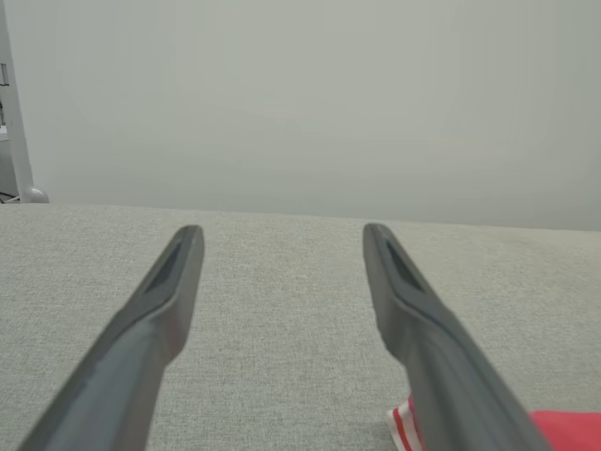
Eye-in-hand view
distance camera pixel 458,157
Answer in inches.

28.0 in from the camera.

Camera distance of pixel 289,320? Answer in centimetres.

31.7 cm.

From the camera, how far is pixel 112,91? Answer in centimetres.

Looks like 60.6 cm.

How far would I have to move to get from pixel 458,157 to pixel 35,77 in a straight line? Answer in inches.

I get 27.6 in.

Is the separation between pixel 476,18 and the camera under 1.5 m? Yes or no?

yes

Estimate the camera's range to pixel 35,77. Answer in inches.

Roughly 23.0 in from the viewpoint.

